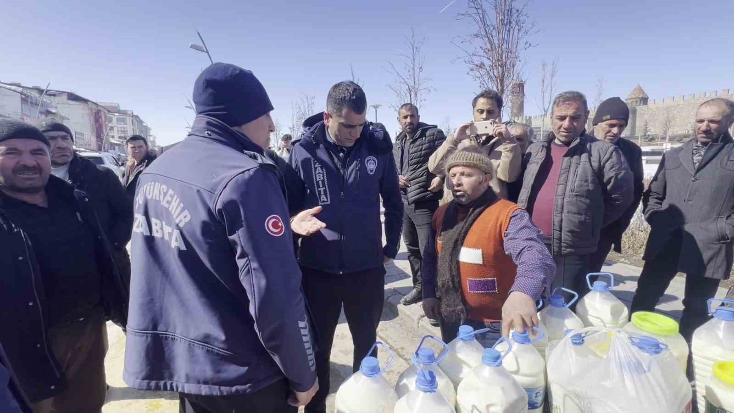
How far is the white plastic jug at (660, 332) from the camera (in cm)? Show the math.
Endpoints: (631, 314), (688, 356)
Actual size ~ 23.7 cm
Apparent size = sqrt((688 - 631)**2 + (356 - 314)**2) = 71 px
Focal length ~ 350 px
Depth = focal length * actual size / apparent size = 350 * 23.7 / 71 = 116.8 cm
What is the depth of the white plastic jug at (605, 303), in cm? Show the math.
Endpoints: (602, 272), (602, 327)
Actual size ~ 22.4 cm
Apparent size = 327 - 272 = 55 px
Depth = focal length * actual size / apparent size = 350 * 22.4 / 55 = 142.5 cm
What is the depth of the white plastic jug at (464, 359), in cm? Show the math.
Endpoints: (479, 329), (454, 386)
Actual size ~ 22.1 cm
Apparent size = sqrt((479 - 454)**2 + (386 - 329)**2) = 62 px
Depth = focal length * actual size / apparent size = 350 * 22.1 / 62 = 124.8 cm
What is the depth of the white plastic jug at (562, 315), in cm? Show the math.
Endpoints: (557, 287), (557, 340)
Actual size ~ 20.8 cm
Apparent size = 340 - 287 = 53 px
Depth = focal length * actual size / apparent size = 350 * 20.8 / 53 = 137.4 cm
